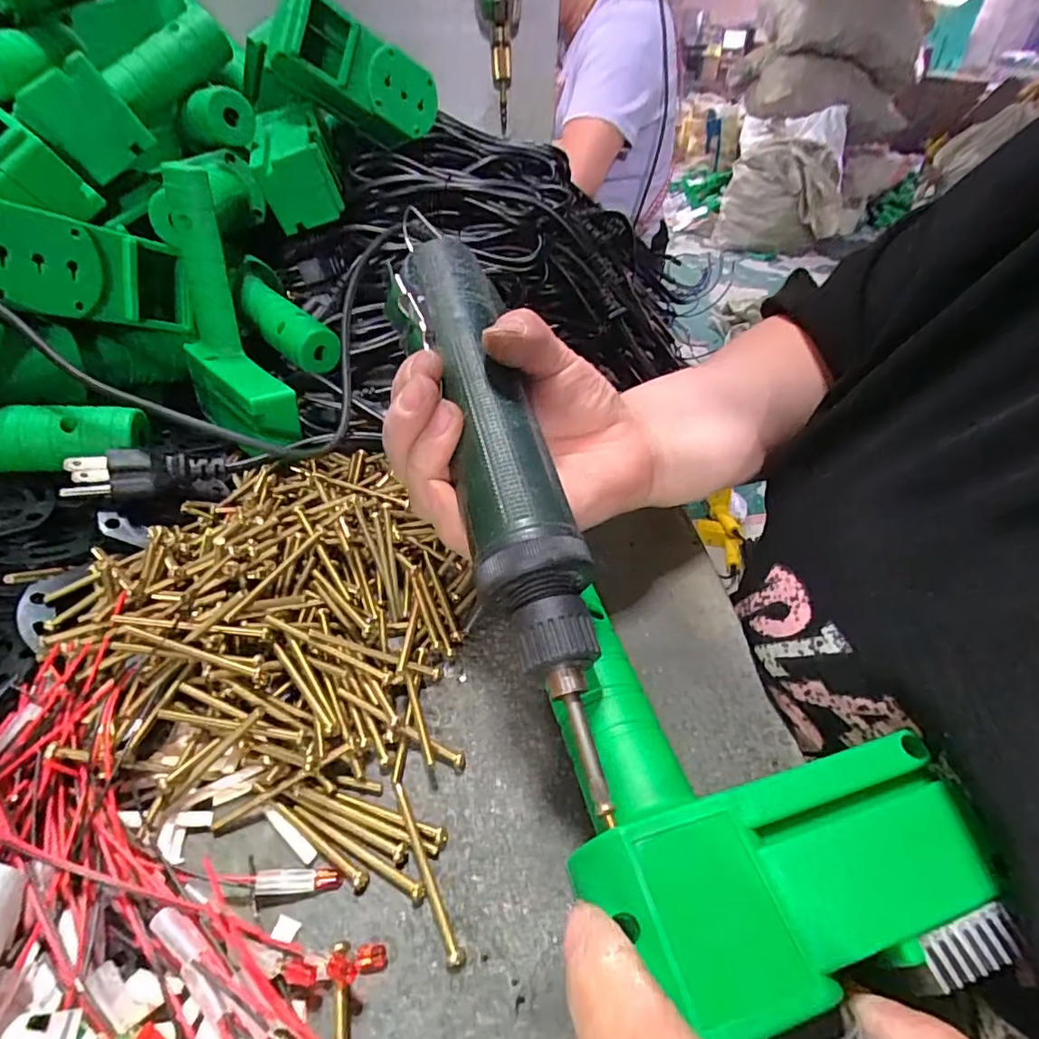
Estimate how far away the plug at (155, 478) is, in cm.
27.8
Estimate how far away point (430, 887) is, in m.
0.18
